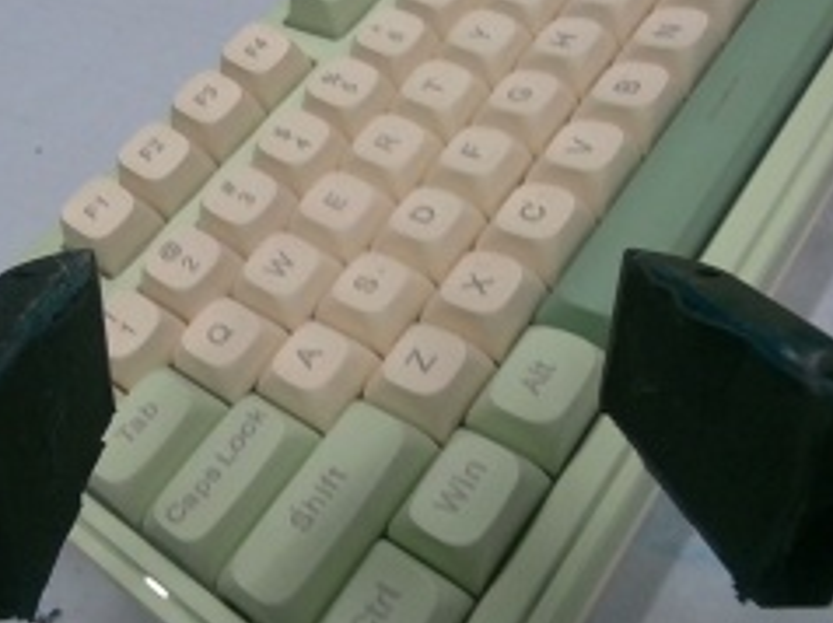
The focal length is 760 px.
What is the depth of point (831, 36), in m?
0.16
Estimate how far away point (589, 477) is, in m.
0.12
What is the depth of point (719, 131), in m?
0.14
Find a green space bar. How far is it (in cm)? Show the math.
Position in the image: (670, 204)
Opposite edges: (681, 112), (755, 165)
Size in the image = sqrt((755 - 681)^2 + (165 - 112)^2) = 91 px
Physical size ≈ 1.7 cm
Distance from the camera = focal length * physical size / size in the image = 760 * 1.7 / 91 = 14.2 cm
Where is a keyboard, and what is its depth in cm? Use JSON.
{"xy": [516, 103], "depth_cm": 16.1}
